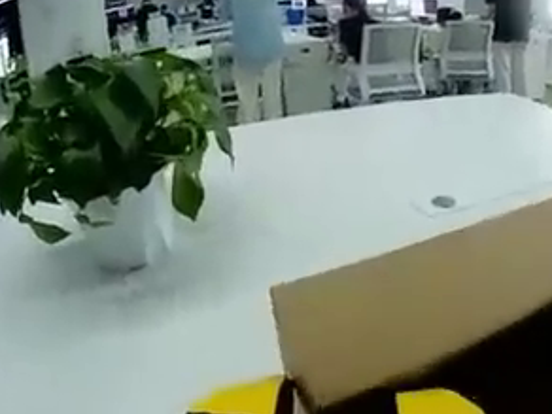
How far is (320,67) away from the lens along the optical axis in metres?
2.97

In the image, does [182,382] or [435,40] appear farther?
[435,40]

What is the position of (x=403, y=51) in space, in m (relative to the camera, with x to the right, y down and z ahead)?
(0.858, -1.078, 2.511)

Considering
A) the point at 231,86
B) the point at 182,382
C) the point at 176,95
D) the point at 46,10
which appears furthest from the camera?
the point at 46,10

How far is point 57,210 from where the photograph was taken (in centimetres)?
75.8

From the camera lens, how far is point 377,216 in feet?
1.94

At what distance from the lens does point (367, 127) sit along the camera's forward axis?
949mm

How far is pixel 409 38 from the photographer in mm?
2451

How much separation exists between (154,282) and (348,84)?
2.52 meters

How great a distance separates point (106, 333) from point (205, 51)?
2967 millimetres

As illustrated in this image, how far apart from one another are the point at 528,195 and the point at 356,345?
62.9 centimetres

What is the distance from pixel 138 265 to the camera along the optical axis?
55.5cm

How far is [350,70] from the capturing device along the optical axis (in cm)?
265.4

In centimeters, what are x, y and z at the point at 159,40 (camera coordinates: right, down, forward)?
(-157.6, -212.2, 473.3)

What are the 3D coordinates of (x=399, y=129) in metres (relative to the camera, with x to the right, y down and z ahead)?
(0.295, -0.187, 0.915)

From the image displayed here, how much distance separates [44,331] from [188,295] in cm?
21.2

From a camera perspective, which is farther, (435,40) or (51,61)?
(51,61)

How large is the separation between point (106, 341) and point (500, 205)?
1.976ft

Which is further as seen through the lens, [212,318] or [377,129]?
[377,129]

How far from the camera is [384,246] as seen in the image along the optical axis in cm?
52.6

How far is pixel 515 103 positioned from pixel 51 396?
133.6 cm

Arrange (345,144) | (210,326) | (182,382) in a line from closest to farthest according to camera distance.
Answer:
(182,382) < (210,326) < (345,144)

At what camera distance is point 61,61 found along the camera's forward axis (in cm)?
445.8
